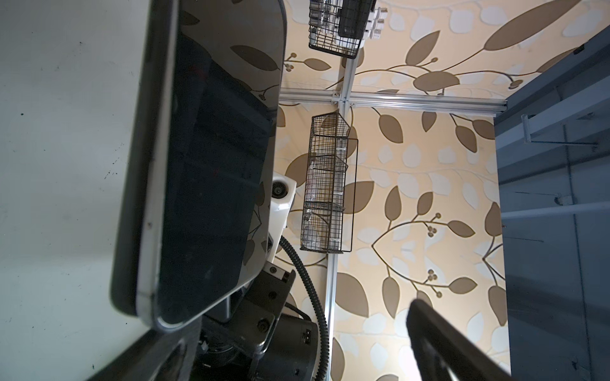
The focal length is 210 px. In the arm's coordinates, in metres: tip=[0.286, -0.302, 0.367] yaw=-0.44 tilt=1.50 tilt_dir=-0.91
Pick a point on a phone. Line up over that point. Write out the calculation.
Phone: pixel (198, 196)
Where the gripper would land: (225, 306)
Error right in the picture ≈ 0.024 m (measured parallel to the ground, though from here the point appears left of the landing spot)
Error up in the picture ≈ 0.046 m
Picture right, in the arm's axes = (cos(yaw), sin(yaw)) = (cos(-0.44), sin(-0.44)) = (0.905, -0.426)
Picture up, in the arm's axes = (-sin(yaw), cos(yaw)) = (0.426, 0.905)
Move = error right × picture right + error up × picture up = 0.024 × (0.905, -0.426) + 0.046 × (0.426, 0.905) = (0.041, 0.031) m
New position = tip + move = (0.286, -0.302) + (0.041, 0.031) = (0.327, -0.271) m
Distance to move = √(0.041² + 0.031²) = 0.051 m
Lined up to begin with (within 0.02 m)? 0.051 ≥ 0.02, so no
